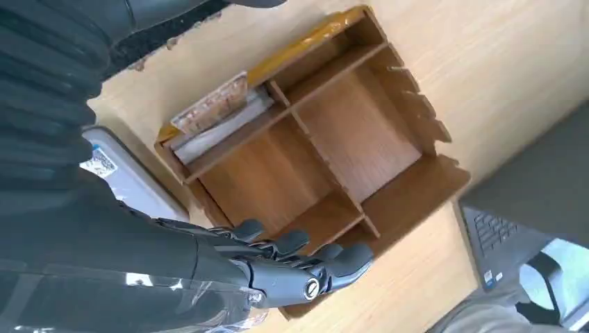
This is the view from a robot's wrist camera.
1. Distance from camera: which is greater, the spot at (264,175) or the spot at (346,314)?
the spot at (346,314)
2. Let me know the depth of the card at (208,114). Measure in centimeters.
21.6 cm
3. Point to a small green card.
small green card not visible
